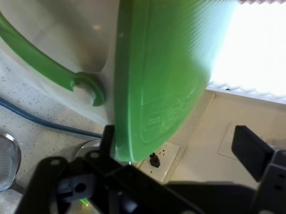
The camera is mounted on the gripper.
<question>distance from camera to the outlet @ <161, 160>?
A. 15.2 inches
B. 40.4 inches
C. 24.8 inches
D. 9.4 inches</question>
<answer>C.</answer>
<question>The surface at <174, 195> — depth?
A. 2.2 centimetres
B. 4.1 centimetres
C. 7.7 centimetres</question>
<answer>C.</answer>
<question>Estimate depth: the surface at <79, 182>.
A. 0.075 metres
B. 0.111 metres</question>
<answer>B.</answer>
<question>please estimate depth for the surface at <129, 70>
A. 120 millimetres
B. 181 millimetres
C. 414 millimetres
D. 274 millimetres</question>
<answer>A.</answer>
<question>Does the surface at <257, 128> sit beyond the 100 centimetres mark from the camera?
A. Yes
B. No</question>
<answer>B.</answer>
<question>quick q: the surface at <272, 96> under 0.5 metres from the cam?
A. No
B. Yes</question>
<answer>A.</answer>
